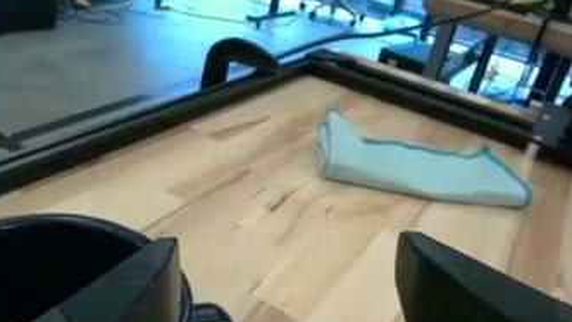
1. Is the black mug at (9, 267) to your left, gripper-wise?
yes
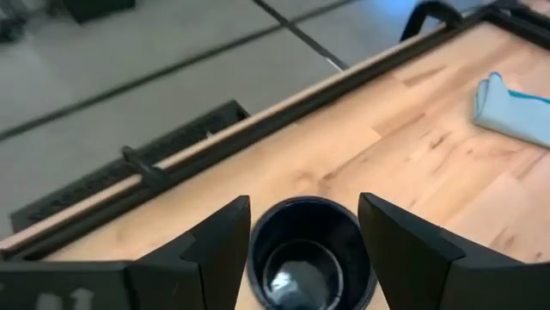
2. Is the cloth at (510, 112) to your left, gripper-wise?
no
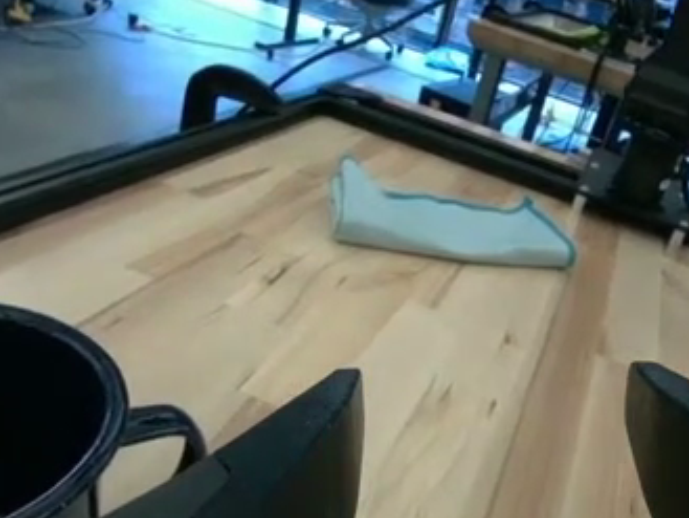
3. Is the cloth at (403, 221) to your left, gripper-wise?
yes
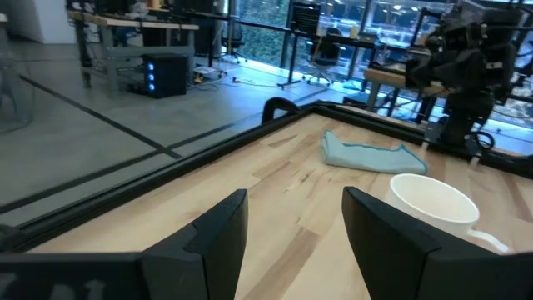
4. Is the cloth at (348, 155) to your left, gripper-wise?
no
